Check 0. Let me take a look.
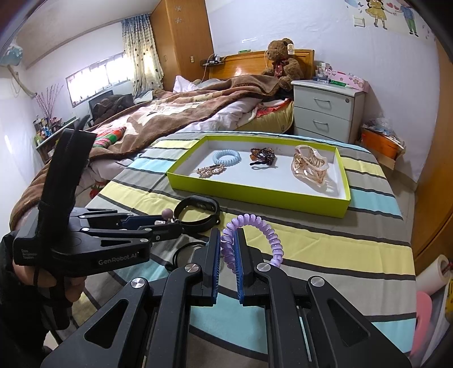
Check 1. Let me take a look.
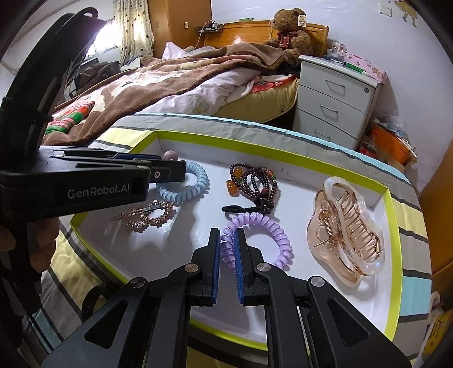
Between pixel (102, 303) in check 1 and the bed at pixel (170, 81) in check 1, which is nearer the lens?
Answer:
pixel (102, 303) in check 1
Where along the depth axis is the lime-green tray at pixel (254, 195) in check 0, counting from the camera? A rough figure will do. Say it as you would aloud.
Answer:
twenty-two centimetres
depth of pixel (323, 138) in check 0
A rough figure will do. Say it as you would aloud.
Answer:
eighty-nine centimetres
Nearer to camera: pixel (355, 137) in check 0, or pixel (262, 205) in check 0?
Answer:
pixel (262, 205) in check 0
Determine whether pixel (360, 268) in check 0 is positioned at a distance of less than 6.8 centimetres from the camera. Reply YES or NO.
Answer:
NO
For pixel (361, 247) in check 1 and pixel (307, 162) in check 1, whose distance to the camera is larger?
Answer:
pixel (307, 162) in check 1
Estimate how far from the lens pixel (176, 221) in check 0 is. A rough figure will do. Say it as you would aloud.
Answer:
twenty centimetres
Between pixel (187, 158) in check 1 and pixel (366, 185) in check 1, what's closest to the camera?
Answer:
pixel (366, 185) in check 1
